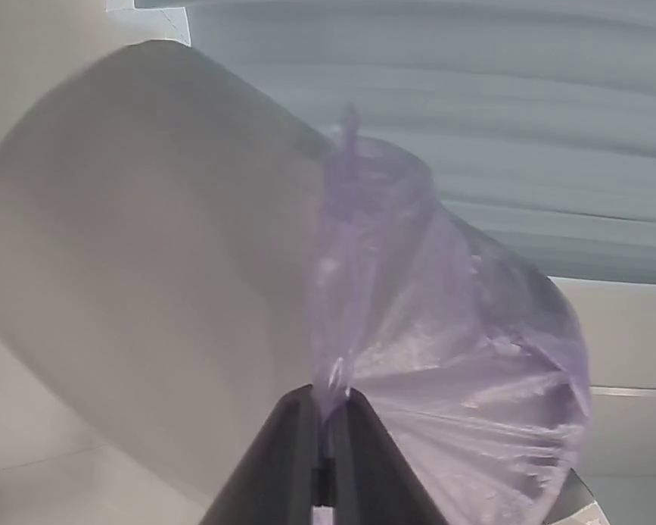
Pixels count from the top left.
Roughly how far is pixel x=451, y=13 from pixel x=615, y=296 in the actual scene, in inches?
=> about 85.3 inches
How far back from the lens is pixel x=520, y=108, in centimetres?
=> about 65.8 centimetres
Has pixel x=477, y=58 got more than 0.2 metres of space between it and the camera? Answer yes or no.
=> yes
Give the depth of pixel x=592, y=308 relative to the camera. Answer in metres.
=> about 2.014 metres
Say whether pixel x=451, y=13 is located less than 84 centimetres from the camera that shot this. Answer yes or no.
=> yes
